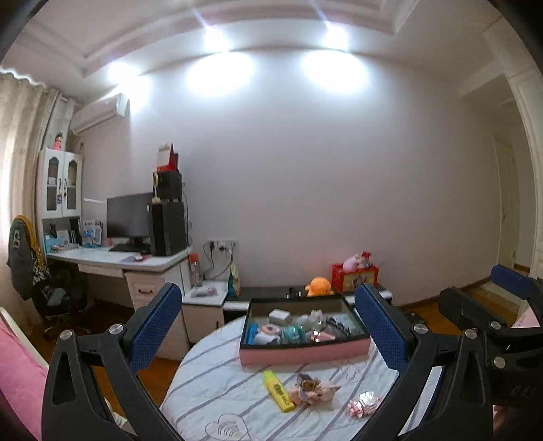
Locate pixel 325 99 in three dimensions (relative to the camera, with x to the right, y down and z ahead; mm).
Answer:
(494, -1032, 1481)

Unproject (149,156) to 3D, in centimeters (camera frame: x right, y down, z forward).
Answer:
(-102.3, -58.4, 155.7)

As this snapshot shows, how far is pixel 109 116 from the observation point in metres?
1.425

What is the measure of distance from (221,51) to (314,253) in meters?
2.036

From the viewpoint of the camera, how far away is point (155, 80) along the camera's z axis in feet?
4.958

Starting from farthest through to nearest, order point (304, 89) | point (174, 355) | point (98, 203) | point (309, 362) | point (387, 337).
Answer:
point (98, 203), point (304, 89), point (174, 355), point (309, 362), point (387, 337)

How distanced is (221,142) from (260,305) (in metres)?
1.331

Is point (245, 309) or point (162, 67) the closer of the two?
point (245, 309)

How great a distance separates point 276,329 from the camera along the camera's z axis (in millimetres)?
458

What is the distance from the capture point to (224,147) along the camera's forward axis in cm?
153.1

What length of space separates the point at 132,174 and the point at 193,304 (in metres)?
1.257

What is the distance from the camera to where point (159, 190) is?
50.18 inches

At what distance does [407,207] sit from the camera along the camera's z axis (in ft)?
4.993

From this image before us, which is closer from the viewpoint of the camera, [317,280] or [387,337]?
[387,337]

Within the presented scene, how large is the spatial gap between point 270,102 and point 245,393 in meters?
1.771

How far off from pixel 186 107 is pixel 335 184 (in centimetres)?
140.4

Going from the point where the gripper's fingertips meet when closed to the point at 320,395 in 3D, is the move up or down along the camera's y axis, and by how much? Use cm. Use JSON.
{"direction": "down", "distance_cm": 23.9}

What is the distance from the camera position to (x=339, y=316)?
47.9cm

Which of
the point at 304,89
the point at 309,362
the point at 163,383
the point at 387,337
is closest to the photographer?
the point at 387,337

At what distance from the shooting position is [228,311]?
123.2cm

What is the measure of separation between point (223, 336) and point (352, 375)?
0.321m

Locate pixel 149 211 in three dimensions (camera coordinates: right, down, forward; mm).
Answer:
(-774, -76, 1229)

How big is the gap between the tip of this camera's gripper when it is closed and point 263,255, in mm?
1460

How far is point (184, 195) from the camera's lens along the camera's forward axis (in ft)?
5.125

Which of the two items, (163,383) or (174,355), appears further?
(174,355)

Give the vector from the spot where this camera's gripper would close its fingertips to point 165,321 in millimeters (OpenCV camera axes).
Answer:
(-48, 12, -47)

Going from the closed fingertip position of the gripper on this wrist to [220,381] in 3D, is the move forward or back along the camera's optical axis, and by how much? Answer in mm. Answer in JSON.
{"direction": "forward", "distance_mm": 173}
